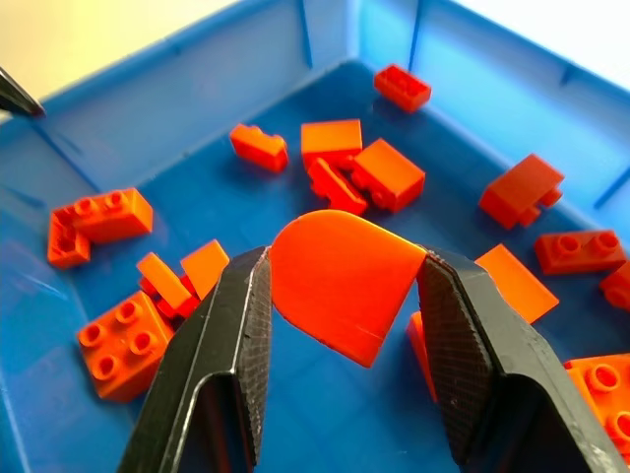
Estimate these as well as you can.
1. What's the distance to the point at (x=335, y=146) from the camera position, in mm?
That's 195 mm.
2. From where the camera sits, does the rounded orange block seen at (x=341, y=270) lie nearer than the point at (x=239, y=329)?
no
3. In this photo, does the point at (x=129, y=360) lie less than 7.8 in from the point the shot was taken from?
yes
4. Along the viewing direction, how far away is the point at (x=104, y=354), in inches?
It's roughly 6.0 in from the lens.
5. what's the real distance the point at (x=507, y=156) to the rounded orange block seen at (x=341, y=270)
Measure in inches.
I'd say 5.4 in.
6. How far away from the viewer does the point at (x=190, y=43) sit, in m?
Roughly 0.189 m.
